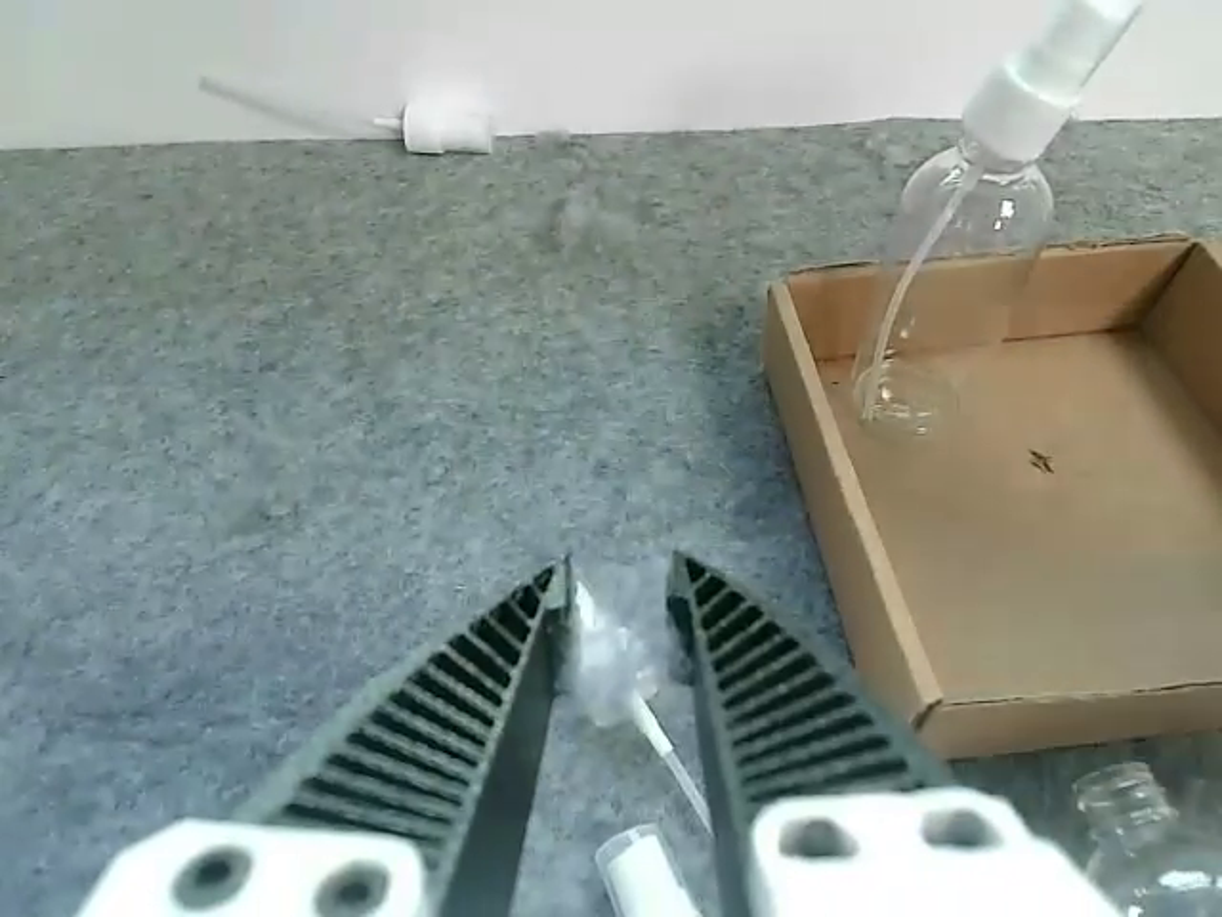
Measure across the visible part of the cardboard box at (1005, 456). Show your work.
True size ≈ 13.7 cm
Edges: (988, 257), (1032, 748)
Apparent size = √((1032 − 988)² + (748 − 257)²) = 493 px
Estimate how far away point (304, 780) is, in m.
0.088
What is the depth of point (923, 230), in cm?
25.2
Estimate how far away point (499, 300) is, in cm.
34.9
